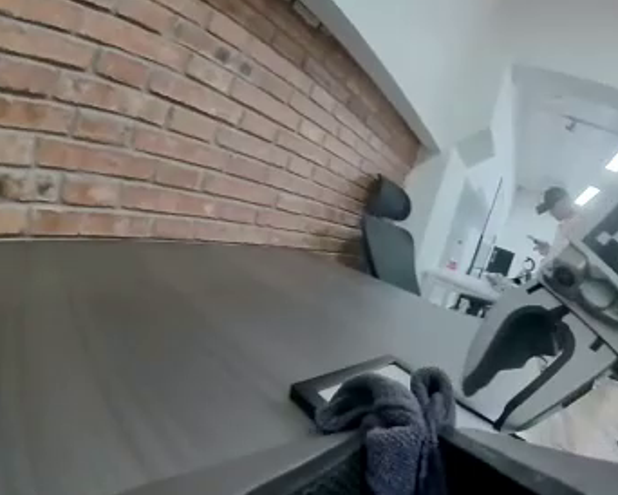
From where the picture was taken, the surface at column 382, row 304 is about 0.573 m away.
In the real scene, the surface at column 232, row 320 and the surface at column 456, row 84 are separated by 1.539 m, point to point.
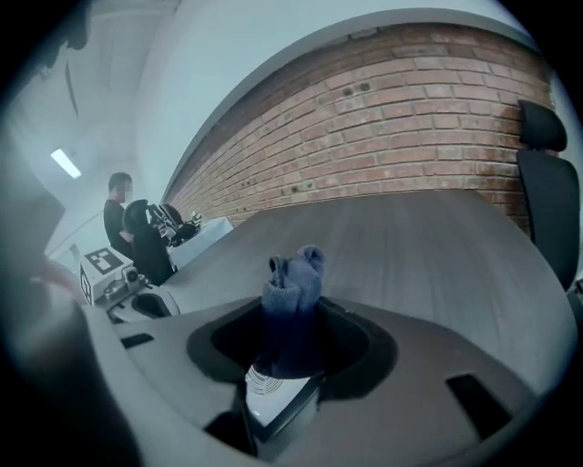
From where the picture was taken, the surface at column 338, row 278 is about 0.256 m away.
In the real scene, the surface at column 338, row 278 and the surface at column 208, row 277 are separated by 0.409 m, point to point.
